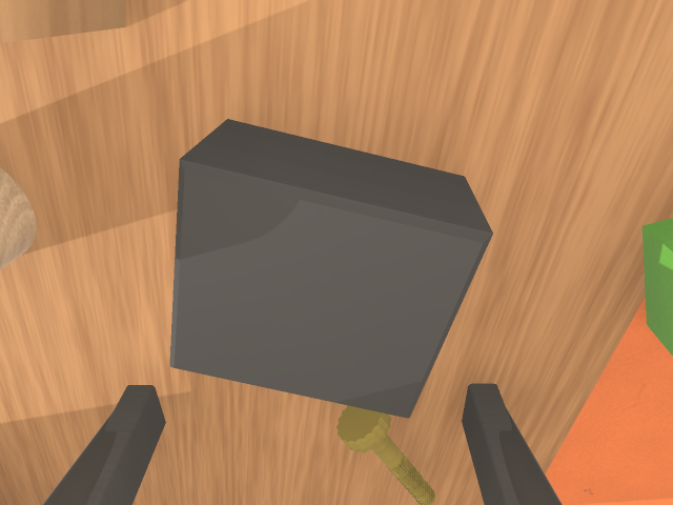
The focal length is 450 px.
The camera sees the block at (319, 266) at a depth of 7 cm.
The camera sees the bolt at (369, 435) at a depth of 12 cm.
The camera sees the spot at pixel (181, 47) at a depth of 9 cm.
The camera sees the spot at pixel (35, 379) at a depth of 13 cm.
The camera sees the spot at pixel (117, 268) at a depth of 11 cm.
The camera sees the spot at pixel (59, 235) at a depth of 11 cm.
